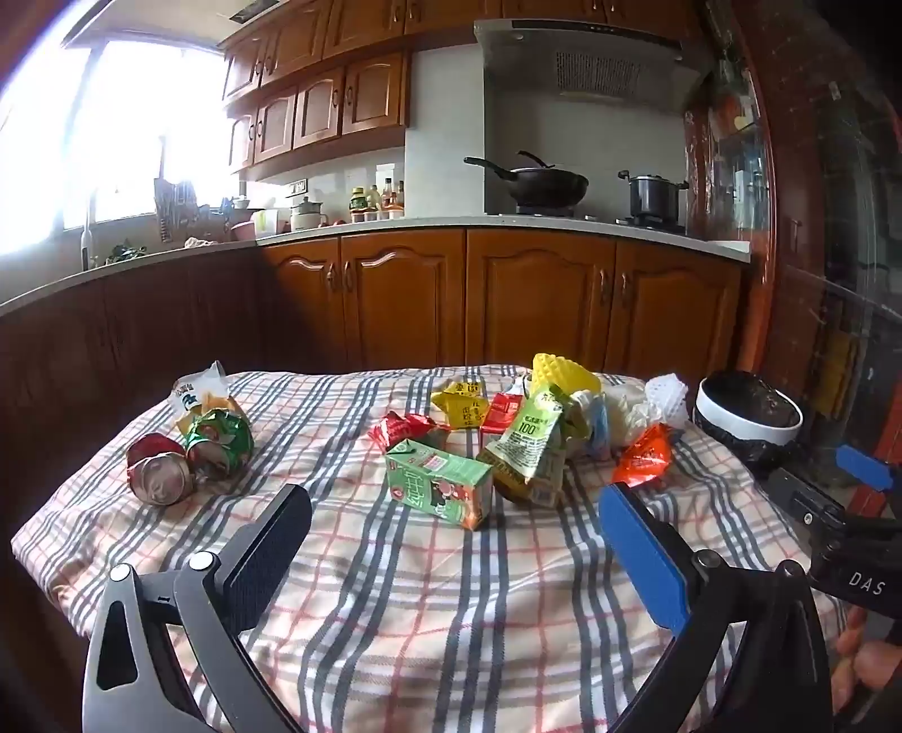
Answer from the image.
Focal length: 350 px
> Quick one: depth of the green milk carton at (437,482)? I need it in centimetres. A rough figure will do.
26 centimetres.
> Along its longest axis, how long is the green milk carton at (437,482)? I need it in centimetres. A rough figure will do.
9 centimetres.
